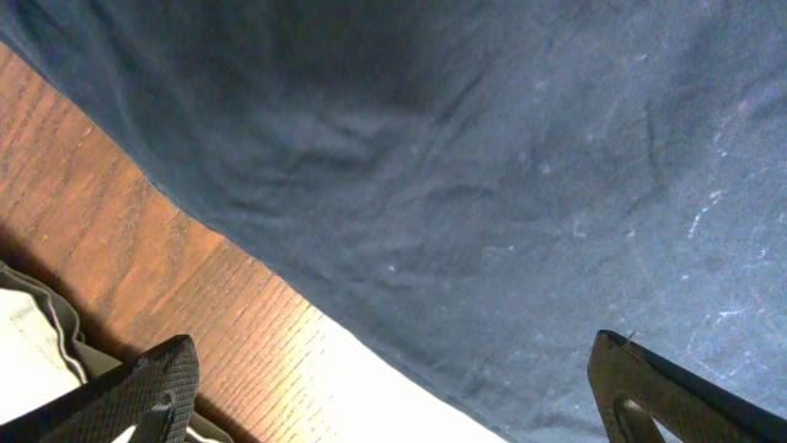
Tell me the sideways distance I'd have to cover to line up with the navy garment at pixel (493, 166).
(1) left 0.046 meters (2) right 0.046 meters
2
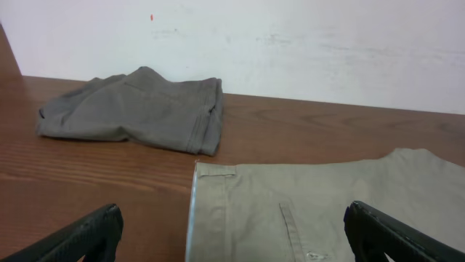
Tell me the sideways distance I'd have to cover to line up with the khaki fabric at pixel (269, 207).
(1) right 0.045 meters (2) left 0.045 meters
1
